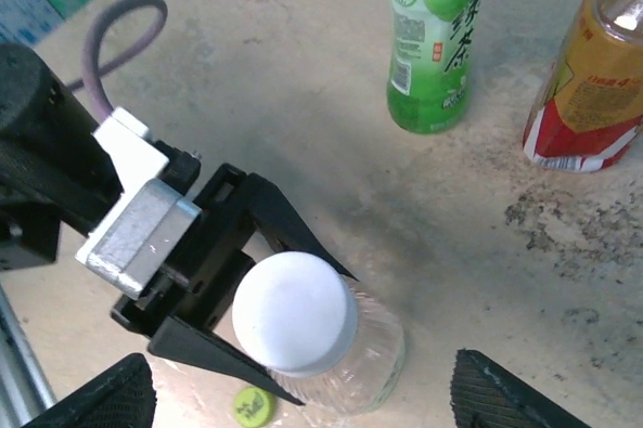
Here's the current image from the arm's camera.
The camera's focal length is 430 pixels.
(1) Reading the scene left to right like a line of text, which comes first, the green bottle at pixel [434, 3] or the yellow-green cap at pixel [254, 404]?
a. the yellow-green cap
b. the green bottle
Solution: a
(2) Starting at the yellow-green cap at pixel [254, 404] in the picture, which horizontal direction leads away from the green bottle at pixel [434, 3], left or right?
a. right
b. left
Solution: b
(3) If a ripple spread out evenly in all directions from the camera, which object would it pass first, the green bottle at pixel [434, 3] or the white cap at pixel [294, 307]?
a. the white cap
b. the green bottle
Solution: a
